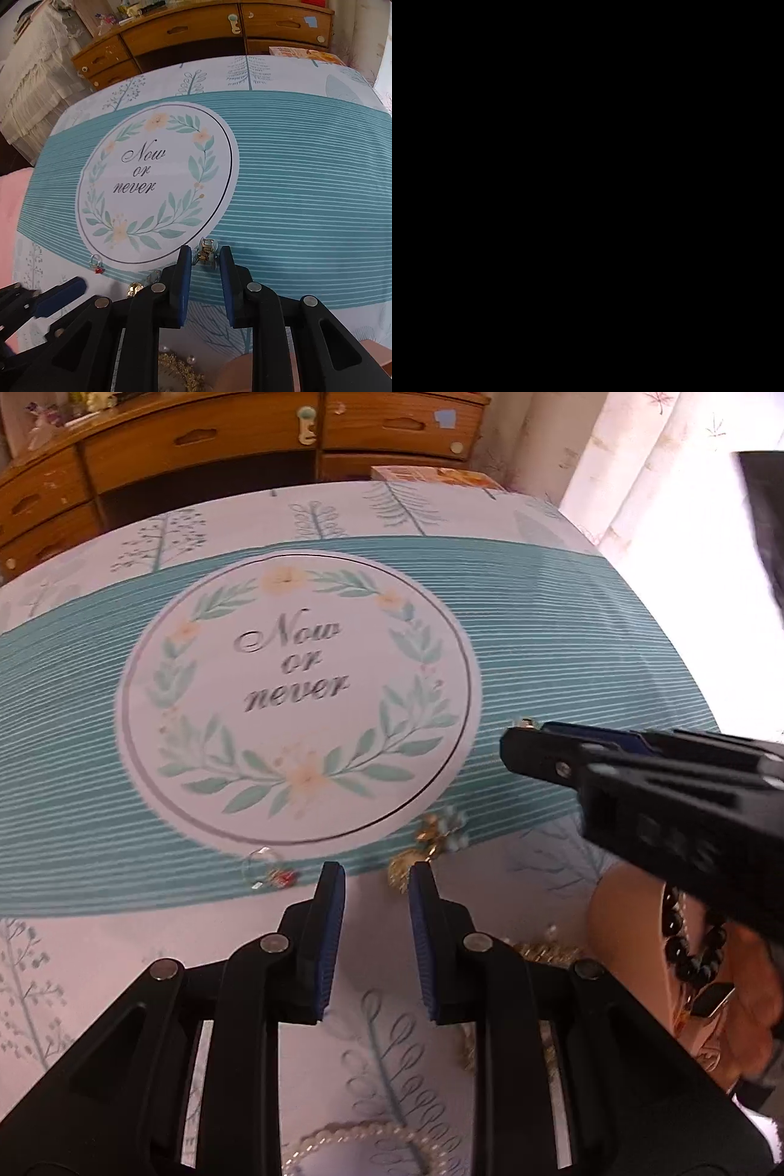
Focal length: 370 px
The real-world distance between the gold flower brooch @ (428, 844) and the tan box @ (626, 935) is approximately 10.1 cm.
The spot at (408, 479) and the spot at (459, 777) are 58.3 cm apart.
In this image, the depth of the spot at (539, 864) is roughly 16.5 cm.
